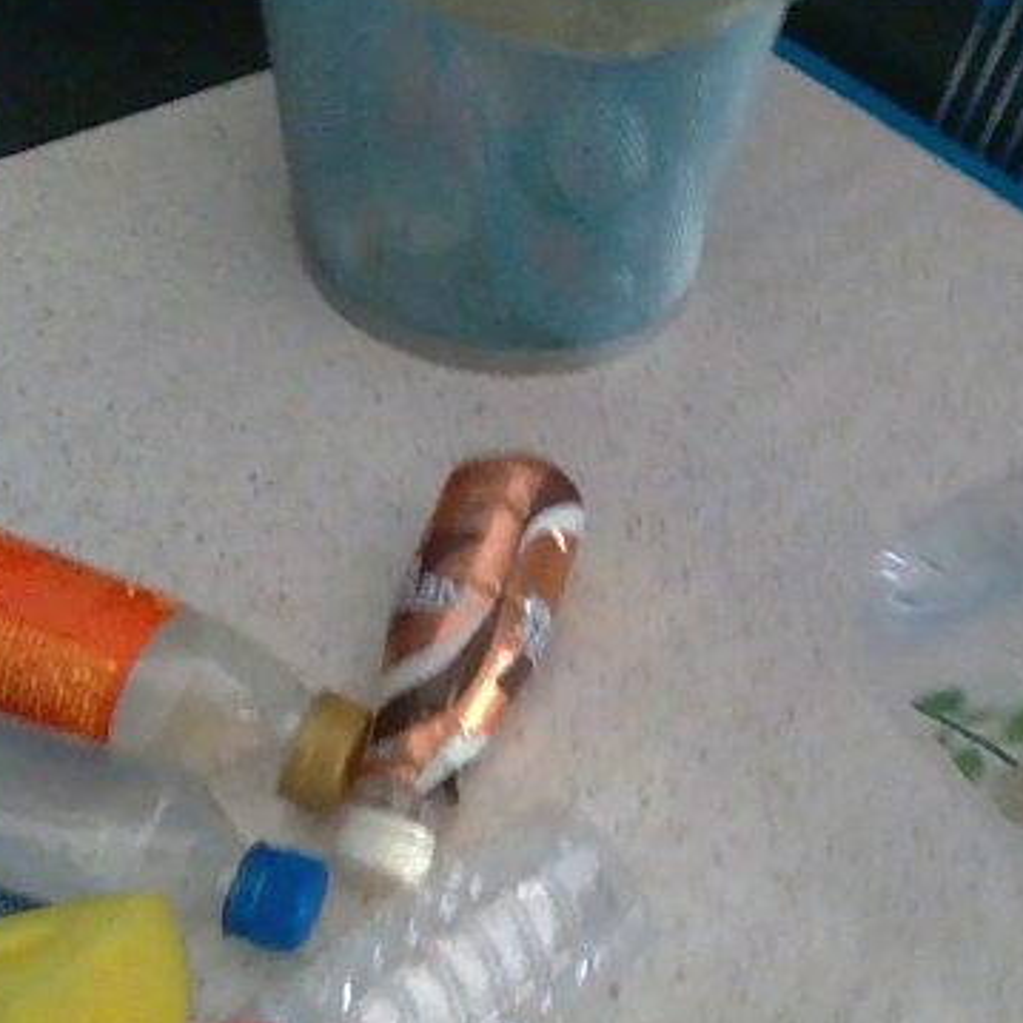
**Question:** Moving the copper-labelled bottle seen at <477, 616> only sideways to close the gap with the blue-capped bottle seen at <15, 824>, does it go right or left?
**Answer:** left

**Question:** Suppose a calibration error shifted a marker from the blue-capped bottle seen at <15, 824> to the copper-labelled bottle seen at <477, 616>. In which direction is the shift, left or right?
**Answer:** right

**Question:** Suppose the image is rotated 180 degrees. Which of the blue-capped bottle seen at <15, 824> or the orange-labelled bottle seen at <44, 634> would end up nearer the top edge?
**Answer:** the blue-capped bottle

